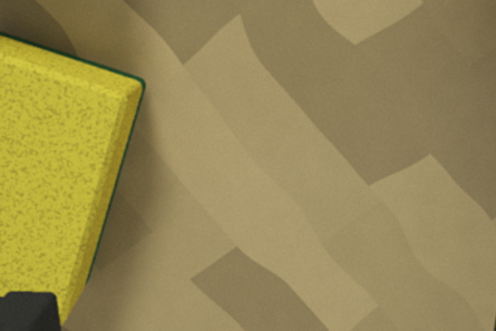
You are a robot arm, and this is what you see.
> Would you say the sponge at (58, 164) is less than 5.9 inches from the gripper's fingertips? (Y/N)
Y
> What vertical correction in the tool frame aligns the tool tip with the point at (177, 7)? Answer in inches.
Up by 2.0 inches
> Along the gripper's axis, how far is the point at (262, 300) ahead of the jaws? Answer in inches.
Roughly 4.7 inches
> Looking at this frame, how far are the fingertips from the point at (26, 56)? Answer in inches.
Roughly 5.3 inches
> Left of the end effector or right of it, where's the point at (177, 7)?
Left
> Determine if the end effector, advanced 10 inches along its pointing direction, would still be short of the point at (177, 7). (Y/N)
N
